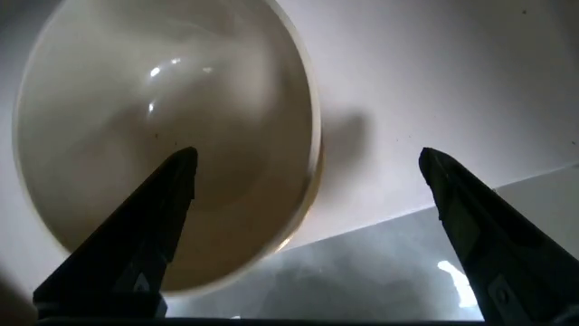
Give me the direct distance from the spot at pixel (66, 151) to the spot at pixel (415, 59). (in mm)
The distance is about 197 millimetres.
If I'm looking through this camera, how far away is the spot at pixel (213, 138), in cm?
18.1 centimetres, roughly.
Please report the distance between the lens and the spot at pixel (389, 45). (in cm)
Maybe 17.7 centimetres.
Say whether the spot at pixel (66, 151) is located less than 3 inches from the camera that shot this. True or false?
false
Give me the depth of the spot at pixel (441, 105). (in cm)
The camera is 17.0 centimetres from the spot at pixel (441, 105).
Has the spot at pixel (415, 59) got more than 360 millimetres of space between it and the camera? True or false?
false
